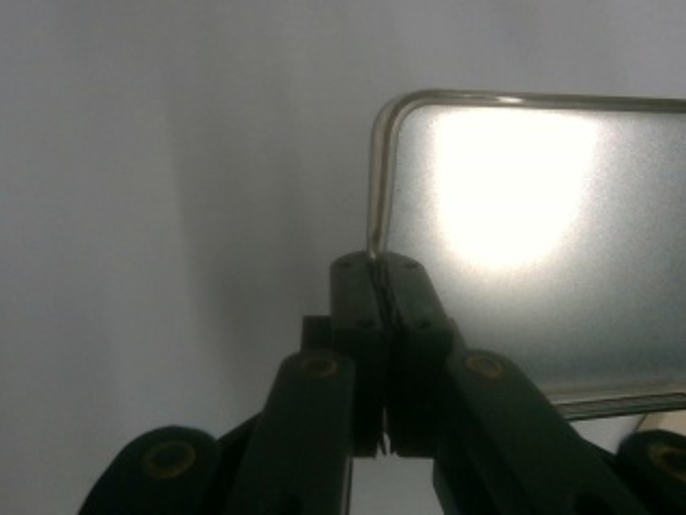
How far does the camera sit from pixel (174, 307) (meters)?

0.157

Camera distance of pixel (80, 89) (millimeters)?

150

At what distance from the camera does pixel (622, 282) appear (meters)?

0.116

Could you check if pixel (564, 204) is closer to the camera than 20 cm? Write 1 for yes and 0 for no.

1

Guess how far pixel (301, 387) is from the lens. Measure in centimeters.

6.5

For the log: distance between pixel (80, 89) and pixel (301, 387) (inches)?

5.4

